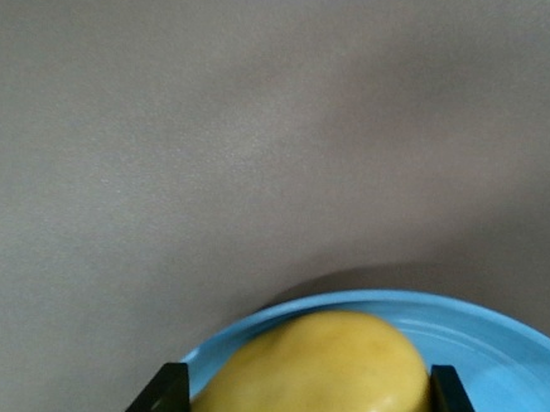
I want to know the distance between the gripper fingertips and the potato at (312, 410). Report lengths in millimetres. 29 millimetres
